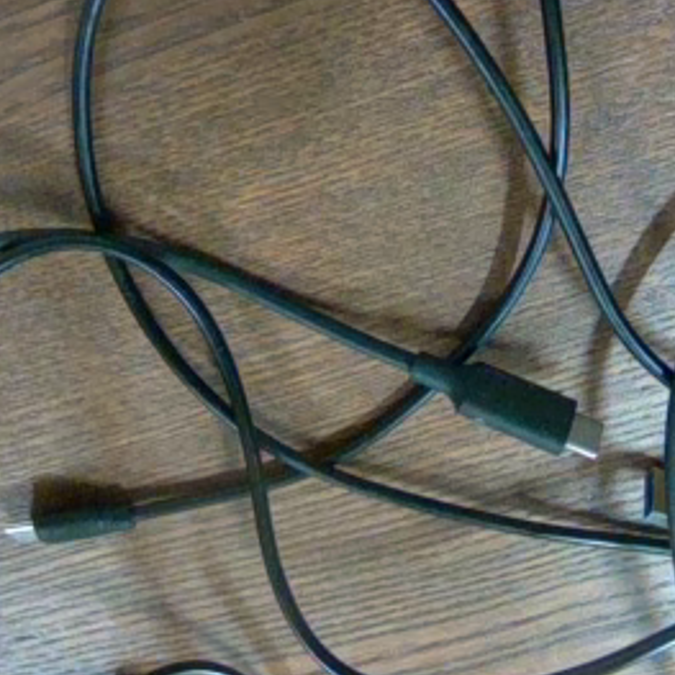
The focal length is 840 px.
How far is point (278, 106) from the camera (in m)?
0.169
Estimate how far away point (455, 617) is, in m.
0.200
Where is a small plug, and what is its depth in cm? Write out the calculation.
Pixel: (501, 401)
Endpoints: (414, 362), (598, 442)
Size in pixels = √((598 − 414)² + (442 − 362)²) = 201 px
Actual size ≈ 4.5 cm
Depth = focal length × actual size ÷ size in pixels = 840 × 4.5 ÷ 201 = 18.8 cm
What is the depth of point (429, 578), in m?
0.197
